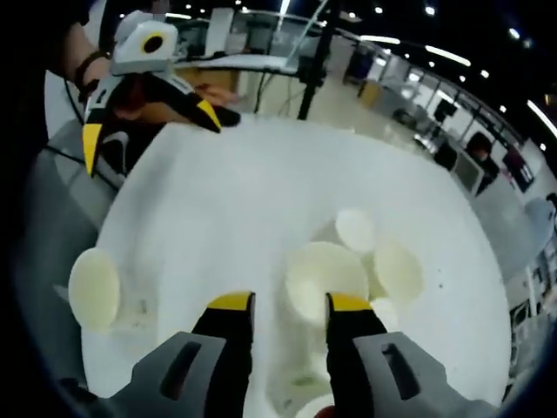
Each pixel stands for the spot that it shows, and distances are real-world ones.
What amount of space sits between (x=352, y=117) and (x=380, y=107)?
1614 millimetres

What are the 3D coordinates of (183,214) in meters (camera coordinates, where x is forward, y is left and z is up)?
(0.233, 0.149, -0.004)

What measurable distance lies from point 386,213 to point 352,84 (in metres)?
5.659

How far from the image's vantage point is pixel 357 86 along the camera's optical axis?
422.8cm

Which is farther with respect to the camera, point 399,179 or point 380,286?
point 399,179

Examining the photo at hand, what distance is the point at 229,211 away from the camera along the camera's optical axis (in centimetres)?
25.6

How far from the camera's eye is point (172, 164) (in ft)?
0.947

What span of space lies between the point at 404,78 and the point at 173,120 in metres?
5.627

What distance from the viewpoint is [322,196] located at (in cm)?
31.8

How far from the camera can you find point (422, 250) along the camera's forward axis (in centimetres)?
29.6

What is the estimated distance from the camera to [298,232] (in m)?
0.260

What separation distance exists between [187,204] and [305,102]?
0.541m

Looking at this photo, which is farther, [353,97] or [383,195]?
[353,97]

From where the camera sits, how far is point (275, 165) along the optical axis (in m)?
0.342

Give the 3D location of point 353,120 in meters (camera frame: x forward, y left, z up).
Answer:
(2.940, -1.198, 1.664)

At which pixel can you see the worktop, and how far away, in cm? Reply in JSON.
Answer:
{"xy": [234, 191], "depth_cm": 28.1}

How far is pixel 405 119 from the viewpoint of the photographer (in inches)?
145.02

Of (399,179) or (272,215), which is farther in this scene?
(399,179)
